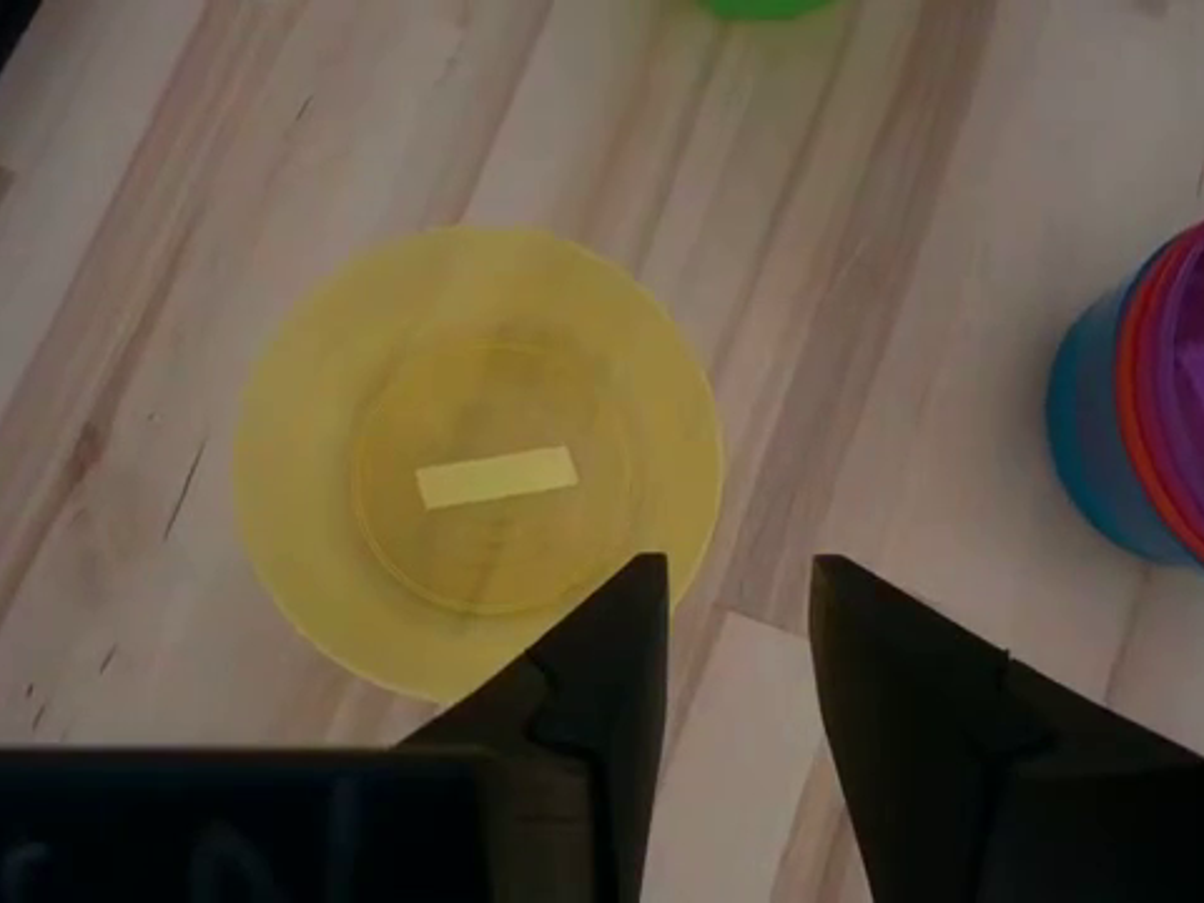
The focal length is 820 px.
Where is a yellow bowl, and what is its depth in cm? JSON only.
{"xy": [475, 452], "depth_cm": 23.5}
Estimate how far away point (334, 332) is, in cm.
21.2
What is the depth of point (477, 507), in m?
0.234
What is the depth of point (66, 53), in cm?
22.6
